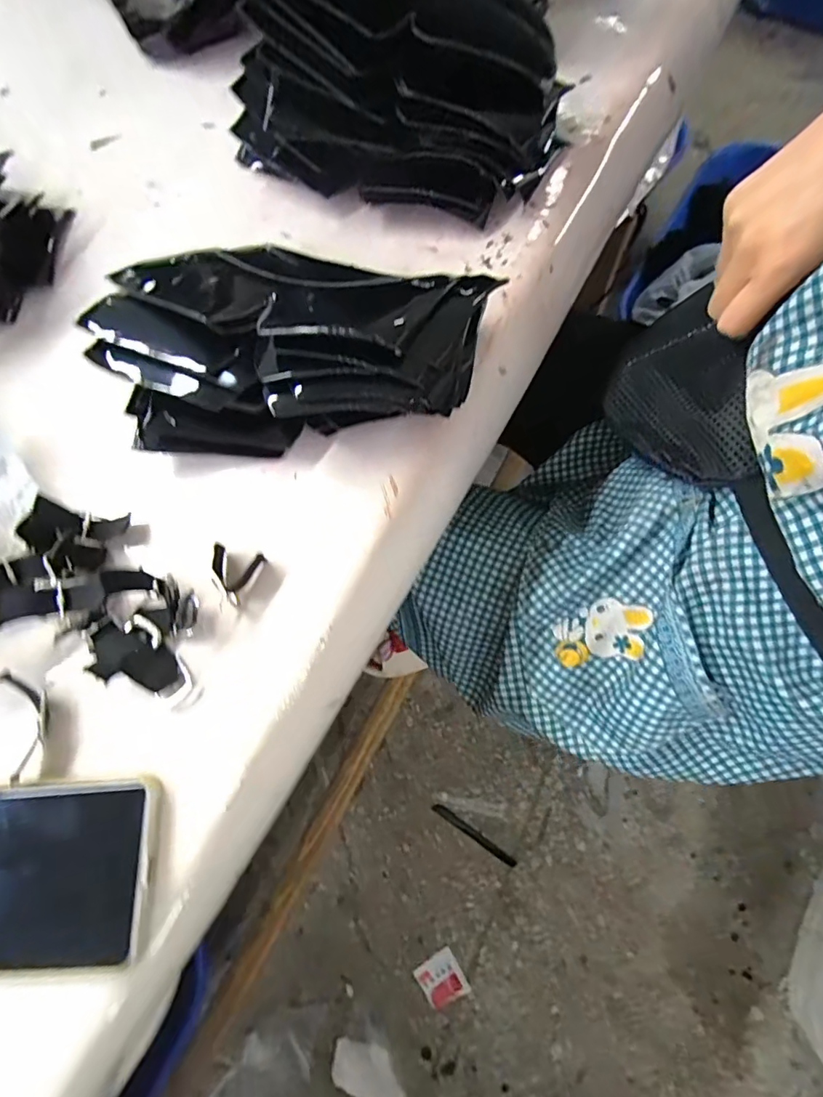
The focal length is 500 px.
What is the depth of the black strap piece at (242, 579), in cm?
26.4
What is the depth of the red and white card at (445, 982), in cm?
77.6
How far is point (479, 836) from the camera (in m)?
0.831
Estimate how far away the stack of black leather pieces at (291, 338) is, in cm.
27.5
